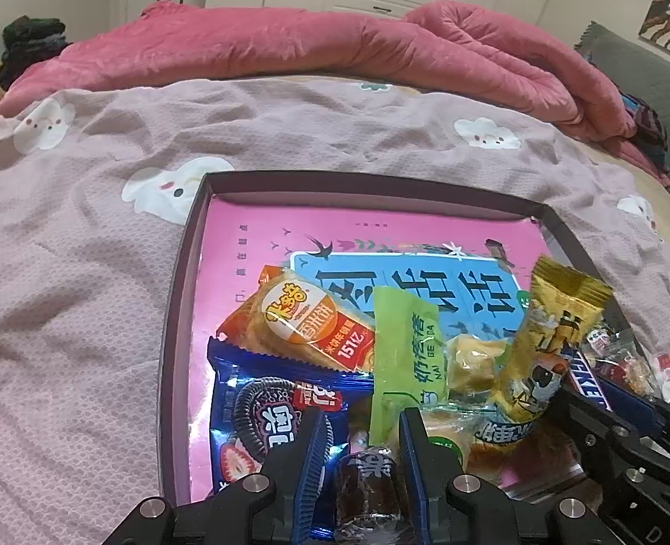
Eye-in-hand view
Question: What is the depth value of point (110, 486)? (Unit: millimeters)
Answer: 107 mm

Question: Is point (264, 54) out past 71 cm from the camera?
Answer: no

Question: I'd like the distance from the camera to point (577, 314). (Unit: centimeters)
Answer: 10.9 cm

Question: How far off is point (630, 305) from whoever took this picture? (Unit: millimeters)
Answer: 238 mm

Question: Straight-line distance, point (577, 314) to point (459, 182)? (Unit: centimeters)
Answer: 22.5 cm

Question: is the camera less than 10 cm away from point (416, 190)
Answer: no

